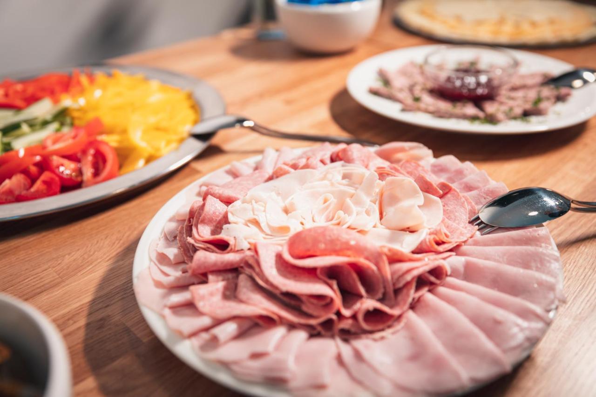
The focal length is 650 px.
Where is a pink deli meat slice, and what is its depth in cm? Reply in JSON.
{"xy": [414, 359], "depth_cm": 38.4}
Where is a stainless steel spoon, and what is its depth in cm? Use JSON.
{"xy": [263, 131], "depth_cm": 69.4}
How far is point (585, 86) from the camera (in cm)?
72.5
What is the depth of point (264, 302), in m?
0.403
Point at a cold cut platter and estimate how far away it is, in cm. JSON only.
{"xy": [344, 276], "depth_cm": 41.4}
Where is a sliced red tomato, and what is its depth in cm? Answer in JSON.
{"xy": [72, 139], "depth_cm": 62.4}
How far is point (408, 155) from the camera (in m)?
0.542
